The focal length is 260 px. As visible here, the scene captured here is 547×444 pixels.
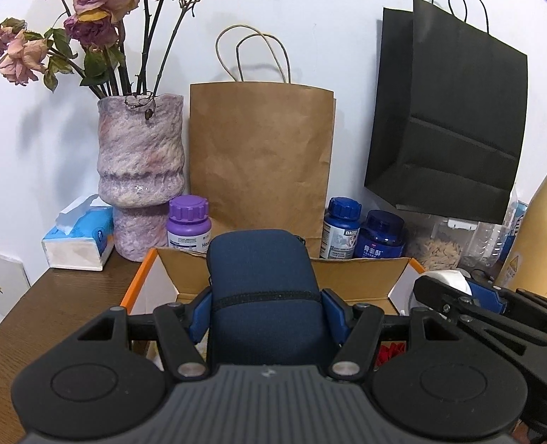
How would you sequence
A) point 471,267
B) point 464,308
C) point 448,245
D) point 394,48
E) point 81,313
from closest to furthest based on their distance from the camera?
point 464,308 → point 81,313 → point 394,48 → point 448,245 → point 471,267

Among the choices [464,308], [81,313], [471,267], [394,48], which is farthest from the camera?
[471,267]

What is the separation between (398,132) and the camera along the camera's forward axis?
1.068ft

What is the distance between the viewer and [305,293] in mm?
134

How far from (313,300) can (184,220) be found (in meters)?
0.240

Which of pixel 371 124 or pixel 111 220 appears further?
pixel 371 124

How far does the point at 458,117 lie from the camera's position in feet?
0.966

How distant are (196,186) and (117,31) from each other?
25.5 cm

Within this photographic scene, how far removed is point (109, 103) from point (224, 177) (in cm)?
19.4

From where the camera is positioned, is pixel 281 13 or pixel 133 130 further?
pixel 281 13

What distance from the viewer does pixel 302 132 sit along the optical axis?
0.341 meters

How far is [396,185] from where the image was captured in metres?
0.337

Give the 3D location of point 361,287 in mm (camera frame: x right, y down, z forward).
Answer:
(118, 88, 333)

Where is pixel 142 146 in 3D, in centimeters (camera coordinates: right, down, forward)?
(-16.3, -9.5, 29.2)

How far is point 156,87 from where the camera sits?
26.9 cm

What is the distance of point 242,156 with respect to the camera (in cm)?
35.4

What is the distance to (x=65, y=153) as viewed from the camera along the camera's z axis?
0.400 metres

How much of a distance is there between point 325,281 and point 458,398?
0.284 metres

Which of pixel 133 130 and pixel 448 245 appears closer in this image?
pixel 133 130

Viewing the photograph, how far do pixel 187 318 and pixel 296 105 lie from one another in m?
0.308

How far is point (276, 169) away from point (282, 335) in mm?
270

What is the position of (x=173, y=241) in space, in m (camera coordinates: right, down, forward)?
(-0.133, 0.026, 0.334)

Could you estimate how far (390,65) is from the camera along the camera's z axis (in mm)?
326
